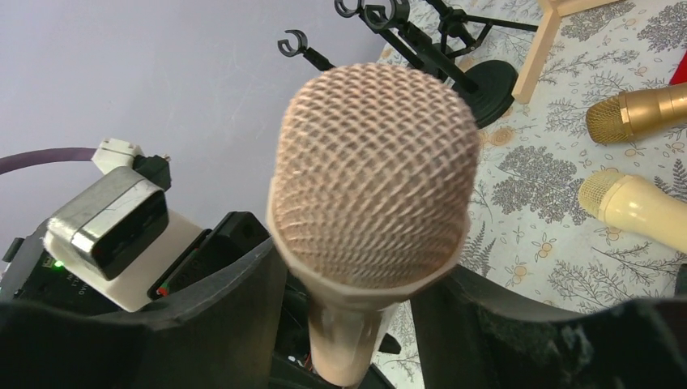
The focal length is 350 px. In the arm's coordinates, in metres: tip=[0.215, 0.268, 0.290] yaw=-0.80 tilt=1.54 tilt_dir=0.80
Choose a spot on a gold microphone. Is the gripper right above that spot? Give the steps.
Gold microphone: at (637, 113)
Where the gripper would land: (590, 351)
Error right in the image ≈ 0.122 m
Error up in the image ≈ 0.170 m
Image right, in the arm's axes = (cos(yaw), sin(yaw)) = (cos(-0.80), sin(-0.80)) = (0.697, -0.717)
Image up, in the arm's axes = (-sin(yaw), cos(yaw)) = (0.717, 0.697)
Move = error right × image right + error up × image up = 0.122 × (0.697, -0.717) + 0.170 × (0.717, 0.697) = (0.207, 0.031) m
New position = tip + move = (0.215, 0.268) + (0.207, 0.031) = (0.422, 0.299) m
Length of the move = √(0.207² + 0.031²) = 0.209 m
Lined up (within 0.02 m)? 0.209 ≥ 0.02, so no
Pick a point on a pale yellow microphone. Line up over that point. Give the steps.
Pale yellow microphone: at (621, 198)
Where the gripper would land: (590, 351)
Error right in the image ≈ 0.079 m
Error up in the image ≈ 0.097 m
Image right, in the arm's axes = (cos(yaw), sin(yaw)) = (cos(-0.80), sin(-0.80)) = (0.697, -0.717)
Image up, in the arm's axes = (-sin(yaw), cos(yaw)) = (0.717, 0.697)
Move = error right × image right + error up × image up = 0.079 × (0.697, -0.717) + 0.097 × (0.717, 0.697) = (0.125, 0.011) m
New position = tip + move = (0.215, 0.268) + (0.125, 0.011) = (0.340, 0.279) m
Length of the move = √(0.125² + 0.011²) = 0.125 m
Lined up before the move (within 0.02 m)? 0.125 ≥ 0.02, so no
